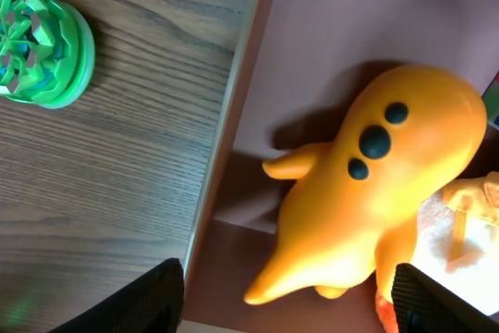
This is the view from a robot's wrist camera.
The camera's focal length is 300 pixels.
<question>The green toy seen at (x=43, y=40) would linger in the frame longest under a pan in which direction, left or right?</question>
<answer>left</answer>
<question>To spot the green toy seen at (x=43, y=40) near the end of an edge-to-edge sweep of the photo, should the sweep begin at the right or left edge?</question>
<answer>right</answer>
